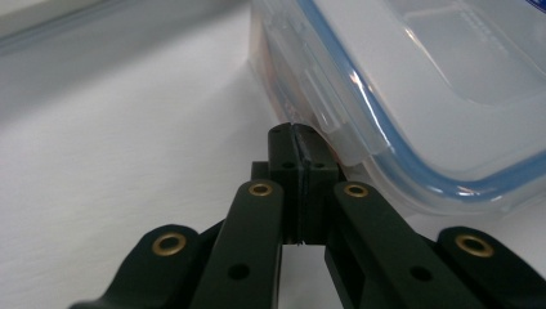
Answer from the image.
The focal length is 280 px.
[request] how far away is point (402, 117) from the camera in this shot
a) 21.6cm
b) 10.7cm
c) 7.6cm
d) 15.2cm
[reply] d) 15.2cm
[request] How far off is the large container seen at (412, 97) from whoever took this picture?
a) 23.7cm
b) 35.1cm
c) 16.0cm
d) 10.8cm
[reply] c) 16.0cm
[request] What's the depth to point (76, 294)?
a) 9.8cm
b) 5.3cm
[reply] a) 9.8cm
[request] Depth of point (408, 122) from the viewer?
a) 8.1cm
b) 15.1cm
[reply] b) 15.1cm
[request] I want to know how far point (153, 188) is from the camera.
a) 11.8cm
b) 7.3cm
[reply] a) 11.8cm
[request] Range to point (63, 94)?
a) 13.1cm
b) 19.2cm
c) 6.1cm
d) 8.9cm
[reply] a) 13.1cm
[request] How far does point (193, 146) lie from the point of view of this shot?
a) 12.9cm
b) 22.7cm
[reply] a) 12.9cm
